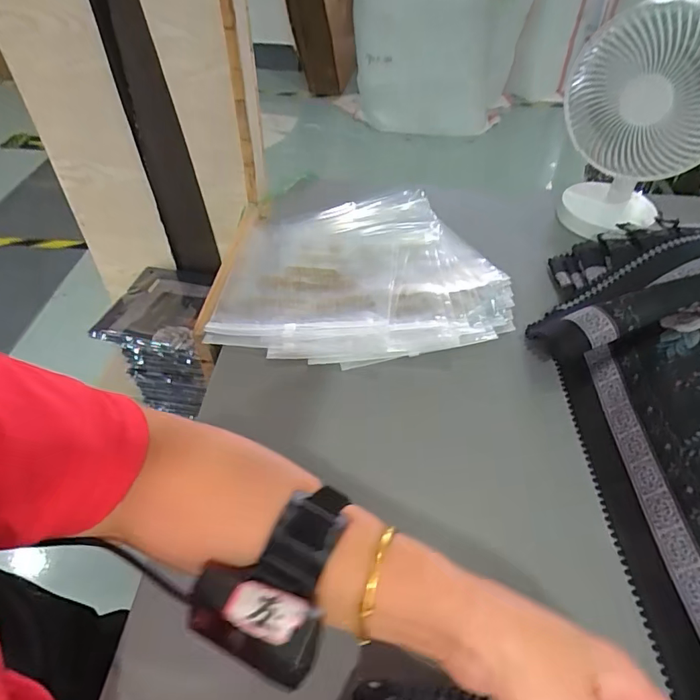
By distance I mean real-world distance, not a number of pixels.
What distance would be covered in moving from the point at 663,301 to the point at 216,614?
45.3 cm

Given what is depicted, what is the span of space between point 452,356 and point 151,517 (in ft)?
1.087

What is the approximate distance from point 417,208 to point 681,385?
397mm

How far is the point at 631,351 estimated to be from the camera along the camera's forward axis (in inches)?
18.41

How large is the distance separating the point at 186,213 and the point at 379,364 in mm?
445

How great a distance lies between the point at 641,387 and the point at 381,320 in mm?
251

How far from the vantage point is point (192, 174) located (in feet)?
2.326

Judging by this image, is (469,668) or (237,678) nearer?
(469,668)

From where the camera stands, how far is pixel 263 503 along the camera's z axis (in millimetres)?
276

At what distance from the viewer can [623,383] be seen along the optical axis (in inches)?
18.16

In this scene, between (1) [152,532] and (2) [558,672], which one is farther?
(1) [152,532]

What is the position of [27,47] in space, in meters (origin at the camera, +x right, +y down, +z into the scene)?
(-0.389, -0.366, 0.590)

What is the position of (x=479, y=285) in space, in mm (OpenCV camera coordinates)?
(149, -75, 566)

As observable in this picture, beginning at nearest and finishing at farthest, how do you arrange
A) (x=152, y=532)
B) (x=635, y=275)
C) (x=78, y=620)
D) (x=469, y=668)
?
(x=469, y=668), (x=152, y=532), (x=78, y=620), (x=635, y=275)

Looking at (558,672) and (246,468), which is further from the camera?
(246,468)

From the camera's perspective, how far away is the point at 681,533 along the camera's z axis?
0.364 meters

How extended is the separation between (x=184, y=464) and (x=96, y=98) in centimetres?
56.5

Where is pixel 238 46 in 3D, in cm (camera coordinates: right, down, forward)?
(-11.7, -31.8, 51.1)

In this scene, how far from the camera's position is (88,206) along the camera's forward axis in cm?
76.7

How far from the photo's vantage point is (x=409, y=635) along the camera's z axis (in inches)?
10.43

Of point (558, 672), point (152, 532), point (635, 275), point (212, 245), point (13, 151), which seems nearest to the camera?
point (558, 672)

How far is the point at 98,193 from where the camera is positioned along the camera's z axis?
741 millimetres

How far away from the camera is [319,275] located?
59.2 centimetres
